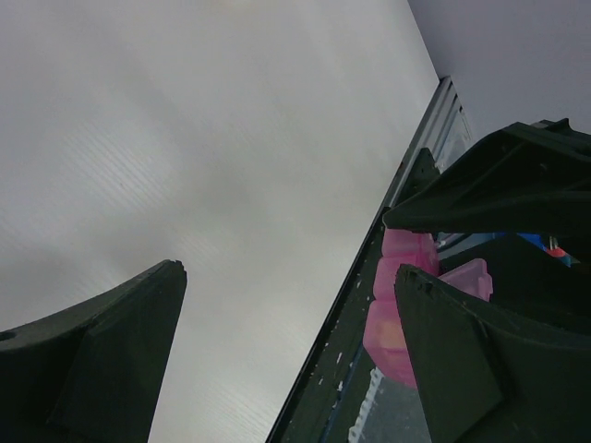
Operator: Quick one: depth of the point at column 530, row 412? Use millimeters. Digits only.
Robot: 66
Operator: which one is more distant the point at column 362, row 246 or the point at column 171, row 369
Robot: point at column 362, row 246
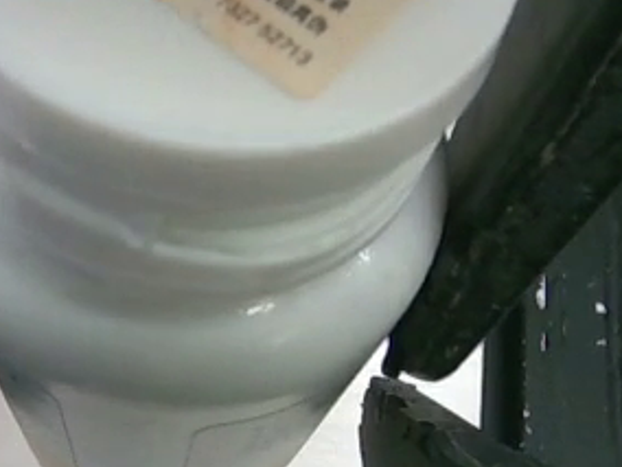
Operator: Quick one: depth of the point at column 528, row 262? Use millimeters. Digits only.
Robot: 78
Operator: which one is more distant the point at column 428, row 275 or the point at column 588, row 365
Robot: point at column 588, row 365
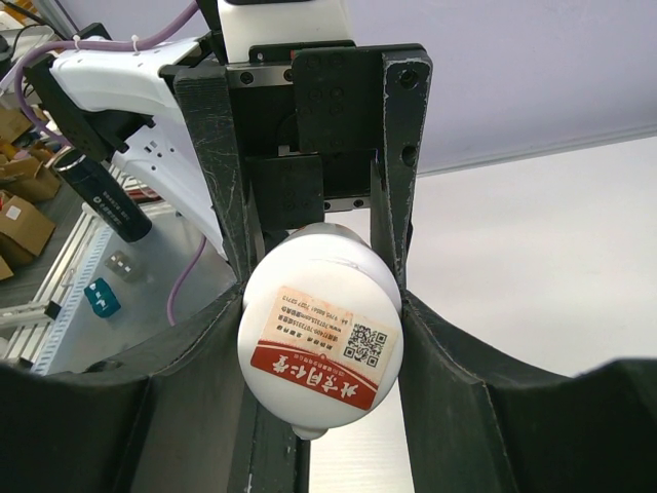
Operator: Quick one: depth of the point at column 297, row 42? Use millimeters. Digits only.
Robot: 186
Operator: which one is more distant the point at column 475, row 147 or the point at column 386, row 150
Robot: point at column 475, row 147
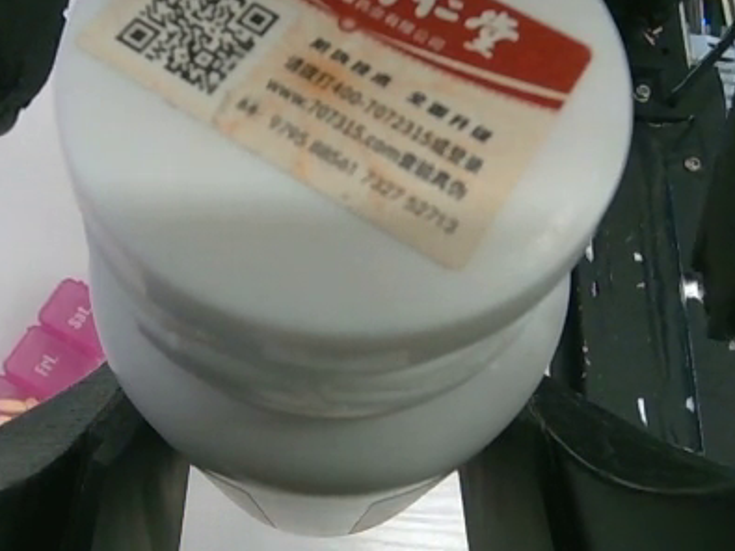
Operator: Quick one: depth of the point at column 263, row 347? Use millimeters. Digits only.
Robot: 44
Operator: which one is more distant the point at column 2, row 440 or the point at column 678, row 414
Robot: point at column 678, row 414
